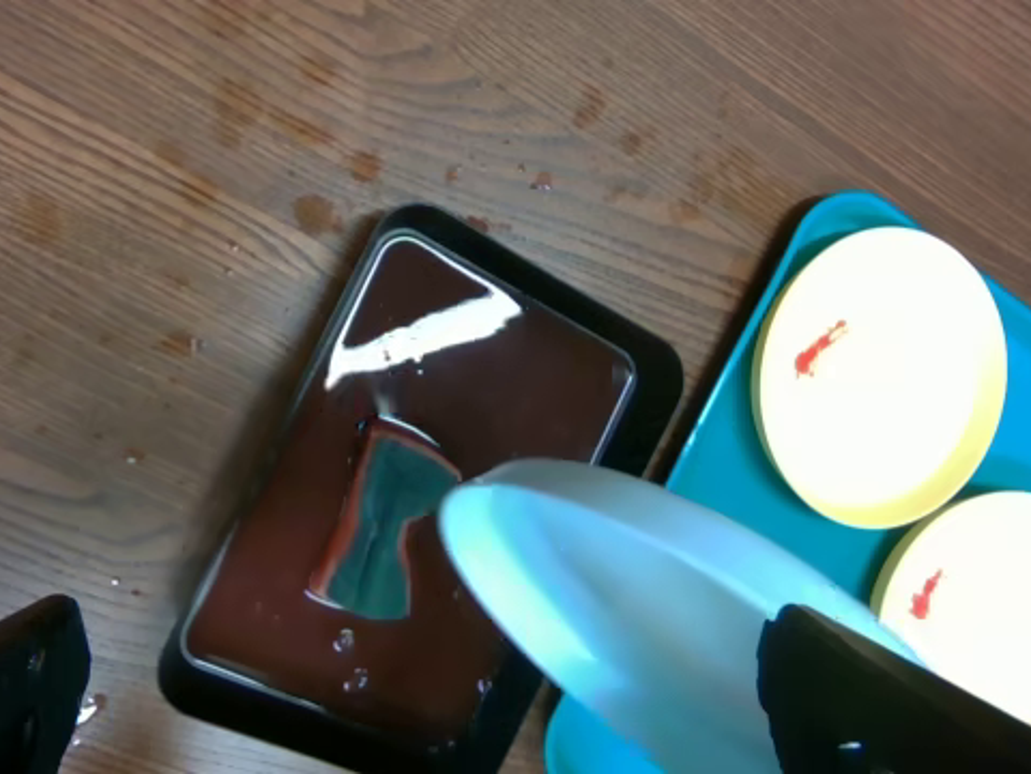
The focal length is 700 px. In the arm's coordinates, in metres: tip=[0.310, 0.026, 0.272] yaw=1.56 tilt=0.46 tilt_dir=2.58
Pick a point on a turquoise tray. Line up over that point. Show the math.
Turquoise tray: at (722, 439)
Spot straight below the gripper: (289, 418)
Error right in the picture ≈ 0.260 m
Error up in the picture ≈ -0.016 m
Picture right, in the arm's axes = (cos(yaw), sin(yaw)) = (cos(1.56), sin(1.56)) = (0.011, 1.000)
Picture up, in the arm's axes = (-sin(yaw), cos(yaw)) = (-1.000, 0.011)
Move = error right × picture right + error up × picture up = 0.260 × (0.011, 1.000) + (-0.016) × (-1.000, 0.011) = (0.019, 0.260) m
Target = tip + move = (0.310, 0.026) + (0.019, 0.260) = (0.329, 0.286) m
Distance to move = √(0.019² + 0.260²) = 0.261 m
Lined up to begin with (within 0.02 m)? 0.261 ≥ 0.02, so no
